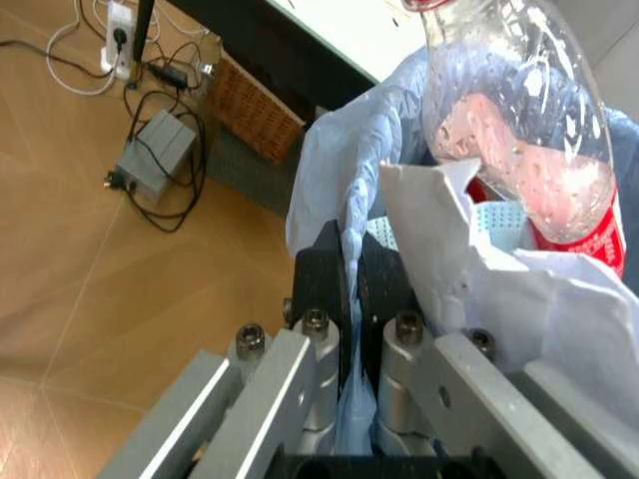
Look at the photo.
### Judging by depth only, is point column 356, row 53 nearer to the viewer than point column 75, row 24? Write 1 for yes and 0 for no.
1

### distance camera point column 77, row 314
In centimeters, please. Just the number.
74.2

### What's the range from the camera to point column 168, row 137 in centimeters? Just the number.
103.9

